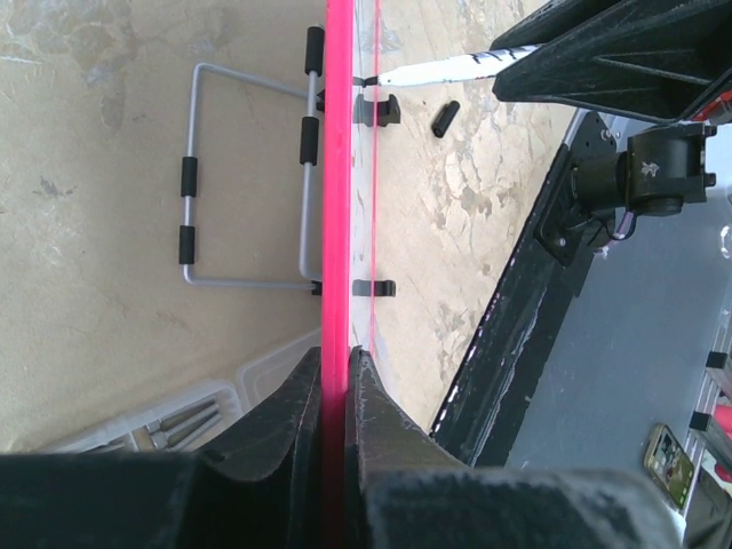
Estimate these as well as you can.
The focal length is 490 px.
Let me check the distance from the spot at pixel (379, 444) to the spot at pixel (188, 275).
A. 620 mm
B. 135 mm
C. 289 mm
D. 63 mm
C
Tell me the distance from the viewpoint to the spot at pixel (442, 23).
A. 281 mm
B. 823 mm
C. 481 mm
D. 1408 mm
C
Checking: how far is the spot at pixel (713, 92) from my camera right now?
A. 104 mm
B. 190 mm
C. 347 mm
B
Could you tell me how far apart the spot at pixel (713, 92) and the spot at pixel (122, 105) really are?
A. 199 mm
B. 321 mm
B
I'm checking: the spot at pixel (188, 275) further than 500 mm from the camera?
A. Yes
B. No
B
